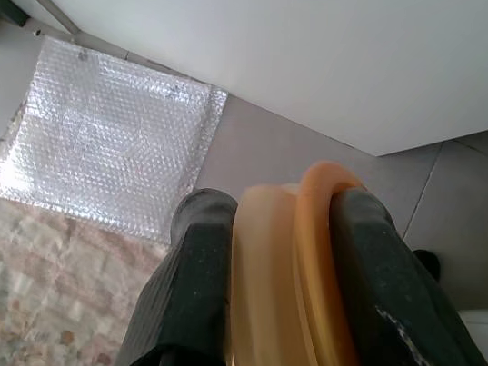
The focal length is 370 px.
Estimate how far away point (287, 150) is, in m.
0.644
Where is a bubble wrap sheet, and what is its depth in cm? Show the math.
Position in the image: (109, 147)
Opposite edges: (23, 116), (199, 169)
Size in the image = sqrt((199 - 23)^2 + (169 - 116)^2) = 184 px
Real size: about 31.0 cm
Distance from the camera = focal length * real size / size in the image = 370 * 31.0 / 184 = 62.3 cm
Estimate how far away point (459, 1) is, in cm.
21.1
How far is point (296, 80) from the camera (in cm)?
44.1
